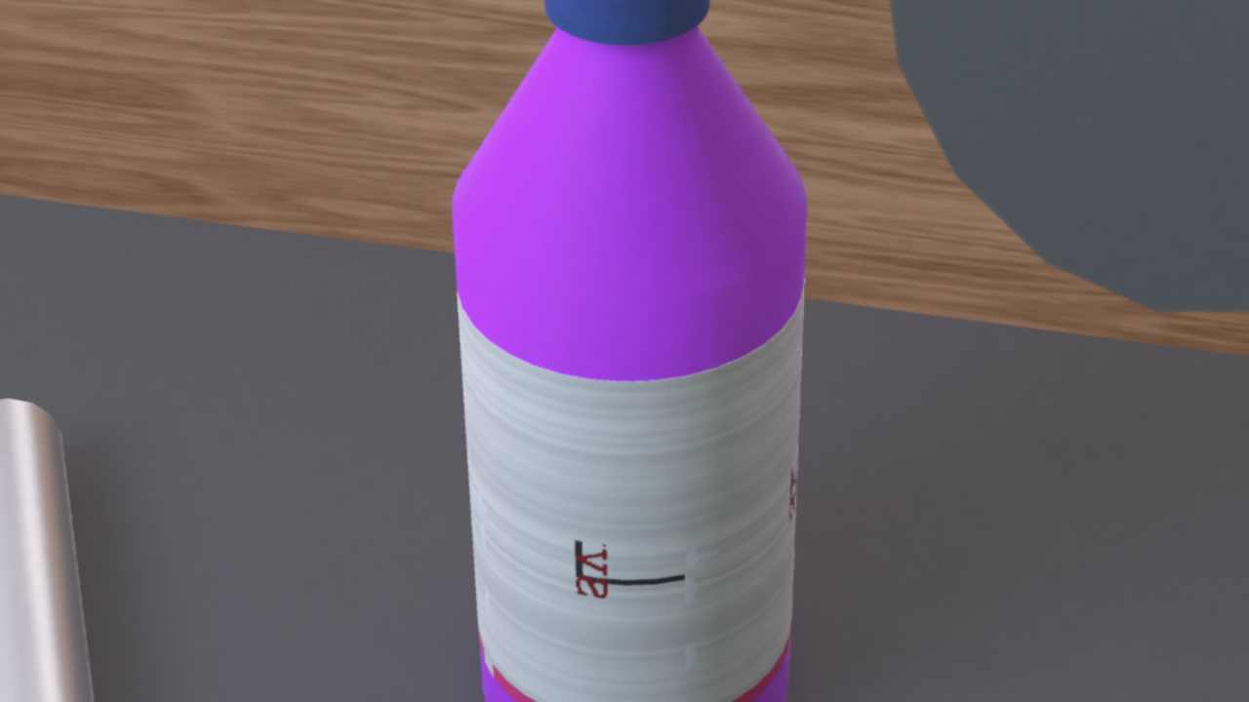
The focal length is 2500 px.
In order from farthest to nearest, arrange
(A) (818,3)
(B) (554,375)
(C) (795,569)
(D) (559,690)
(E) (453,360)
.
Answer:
(A) (818,3) → (E) (453,360) → (C) (795,569) → (D) (559,690) → (B) (554,375)

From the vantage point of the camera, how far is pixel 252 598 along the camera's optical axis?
1.890 ft

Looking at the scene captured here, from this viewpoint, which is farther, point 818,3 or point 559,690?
point 818,3

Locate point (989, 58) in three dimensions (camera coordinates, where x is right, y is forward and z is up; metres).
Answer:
(0.037, 0.250, 0.029)

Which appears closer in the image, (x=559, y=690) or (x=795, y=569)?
(x=559, y=690)

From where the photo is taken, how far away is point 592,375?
46.2 cm

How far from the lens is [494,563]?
0.51 m

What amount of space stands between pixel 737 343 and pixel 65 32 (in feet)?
2.17

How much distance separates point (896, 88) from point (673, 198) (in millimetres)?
544

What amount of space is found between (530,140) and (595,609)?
10.0cm

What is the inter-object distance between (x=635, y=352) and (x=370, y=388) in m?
0.19

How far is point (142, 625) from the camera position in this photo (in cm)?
56.9

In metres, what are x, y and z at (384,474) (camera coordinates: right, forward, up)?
(-0.059, 0.611, -0.030)

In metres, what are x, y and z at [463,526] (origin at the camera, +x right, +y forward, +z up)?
(-0.038, 0.596, -0.042)

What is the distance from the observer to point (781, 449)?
0.49m

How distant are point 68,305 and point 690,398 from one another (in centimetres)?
26.0

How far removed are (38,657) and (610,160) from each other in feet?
0.57

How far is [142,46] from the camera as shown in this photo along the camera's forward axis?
3.457 feet

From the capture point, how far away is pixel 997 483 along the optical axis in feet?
1.99

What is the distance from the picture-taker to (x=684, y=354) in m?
0.46

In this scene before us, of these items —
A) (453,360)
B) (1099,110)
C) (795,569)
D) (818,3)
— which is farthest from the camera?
(818,3)

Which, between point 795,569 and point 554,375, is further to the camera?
point 795,569

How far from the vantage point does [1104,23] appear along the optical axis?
23.8 cm
